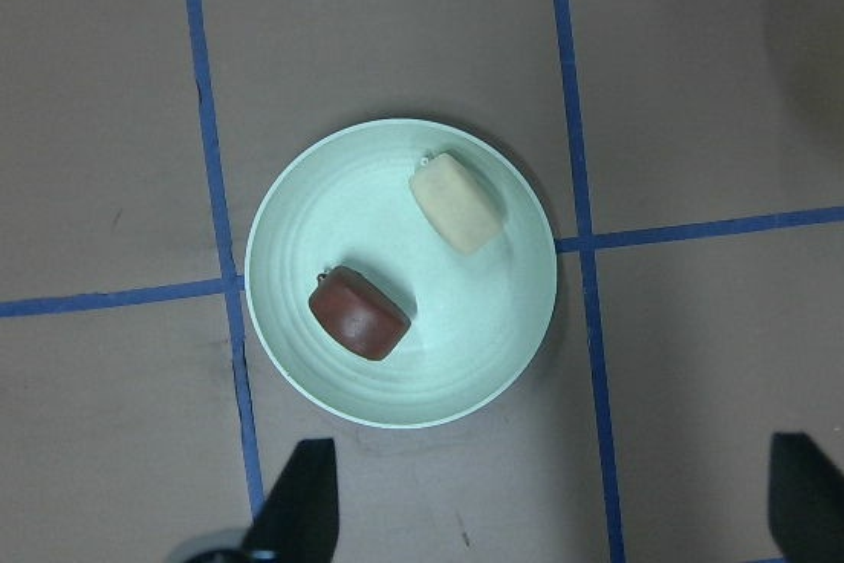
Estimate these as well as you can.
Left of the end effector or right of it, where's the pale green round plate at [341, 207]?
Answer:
Left, no doubt.
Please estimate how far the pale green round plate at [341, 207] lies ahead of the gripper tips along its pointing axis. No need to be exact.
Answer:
32cm ahead.
